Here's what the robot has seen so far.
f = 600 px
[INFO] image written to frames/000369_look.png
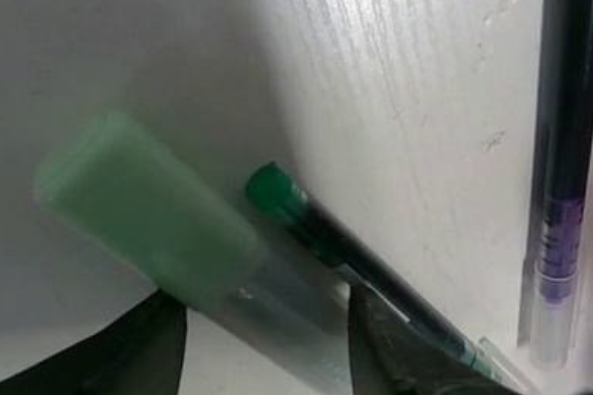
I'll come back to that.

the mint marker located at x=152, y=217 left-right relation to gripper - Left.
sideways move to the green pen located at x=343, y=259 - Right: 0.02 m.
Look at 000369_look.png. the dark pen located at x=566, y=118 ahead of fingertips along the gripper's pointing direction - 0.02 m.
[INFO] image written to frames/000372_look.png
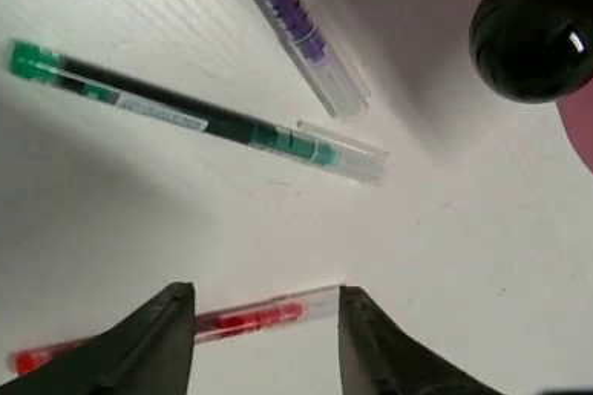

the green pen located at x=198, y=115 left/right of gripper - Left.
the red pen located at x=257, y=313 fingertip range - 0.10 m.
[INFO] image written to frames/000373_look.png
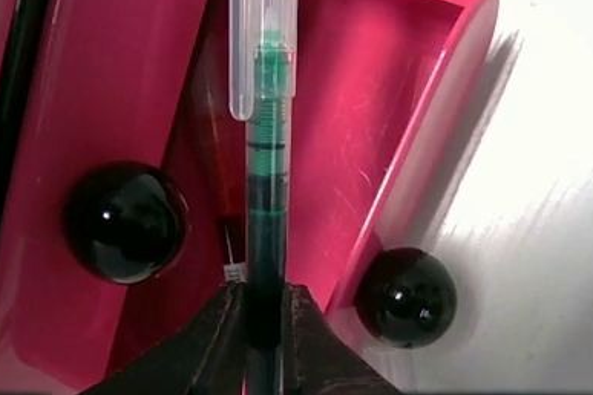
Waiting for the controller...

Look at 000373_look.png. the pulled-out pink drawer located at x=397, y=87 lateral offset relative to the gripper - Right: 0.04 m.
